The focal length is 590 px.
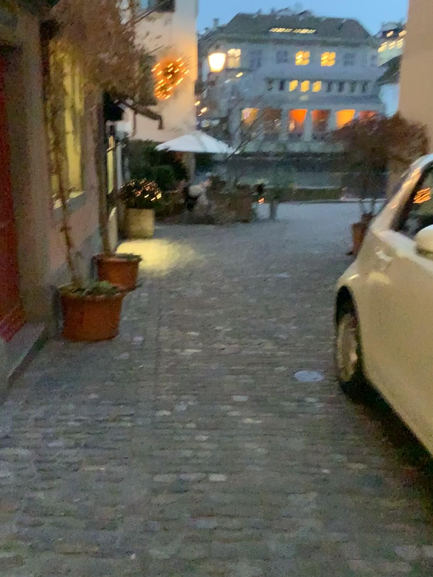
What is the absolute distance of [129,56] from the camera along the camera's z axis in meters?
4.73

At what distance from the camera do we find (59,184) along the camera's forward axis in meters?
4.62

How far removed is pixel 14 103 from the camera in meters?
4.00

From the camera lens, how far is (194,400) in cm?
336

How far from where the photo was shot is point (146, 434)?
9.55 ft

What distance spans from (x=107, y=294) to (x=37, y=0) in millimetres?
2171

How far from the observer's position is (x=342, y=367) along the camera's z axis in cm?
358

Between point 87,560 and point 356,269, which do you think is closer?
point 87,560

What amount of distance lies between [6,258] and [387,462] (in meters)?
2.75

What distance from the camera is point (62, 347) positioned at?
4.22 metres

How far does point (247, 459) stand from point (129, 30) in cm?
334

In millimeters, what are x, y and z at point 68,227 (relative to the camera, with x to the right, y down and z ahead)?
(-1218, -503, 4849)

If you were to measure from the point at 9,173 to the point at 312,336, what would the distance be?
2.50 m

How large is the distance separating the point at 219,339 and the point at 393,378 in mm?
1911

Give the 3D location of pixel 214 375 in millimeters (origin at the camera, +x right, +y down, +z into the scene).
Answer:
(-17, 561, 3788)

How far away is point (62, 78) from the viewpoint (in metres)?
4.42

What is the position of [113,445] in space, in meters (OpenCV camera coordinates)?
(-0.49, 0.75, 2.78)

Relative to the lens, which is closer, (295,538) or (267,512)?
(295,538)

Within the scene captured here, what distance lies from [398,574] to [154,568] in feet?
2.67

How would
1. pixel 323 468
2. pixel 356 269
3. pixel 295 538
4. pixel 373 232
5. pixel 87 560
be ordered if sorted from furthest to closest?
pixel 356 269 > pixel 373 232 > pixel 323 468 > pixel 295 538 > pixel 87 560

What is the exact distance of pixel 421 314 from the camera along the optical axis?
7.79 ft

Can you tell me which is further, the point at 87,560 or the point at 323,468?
the point at 323,468

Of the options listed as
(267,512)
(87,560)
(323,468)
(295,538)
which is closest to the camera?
(87,560)
